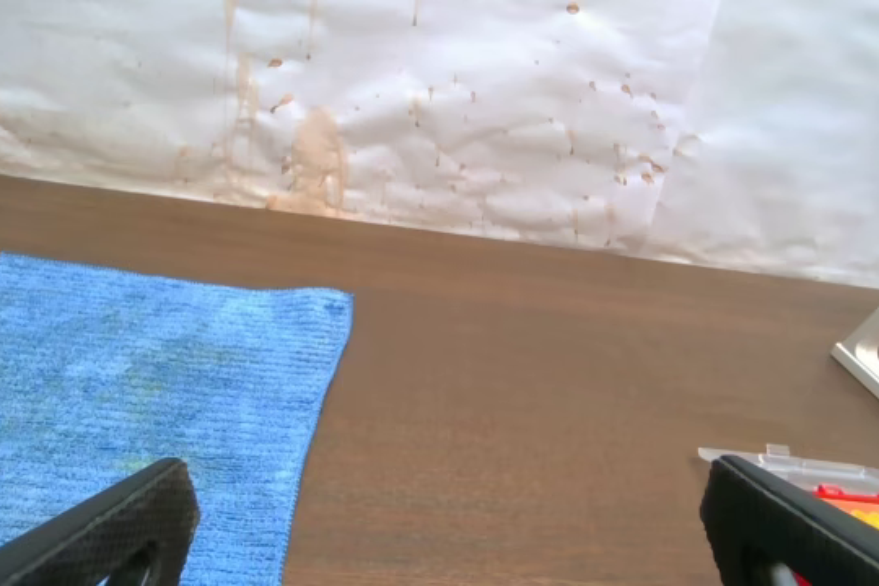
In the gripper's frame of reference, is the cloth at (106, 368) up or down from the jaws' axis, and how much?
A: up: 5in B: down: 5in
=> B
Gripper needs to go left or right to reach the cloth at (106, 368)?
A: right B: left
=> B
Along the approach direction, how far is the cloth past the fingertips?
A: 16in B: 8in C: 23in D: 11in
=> B
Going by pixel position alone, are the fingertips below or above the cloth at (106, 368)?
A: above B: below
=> B
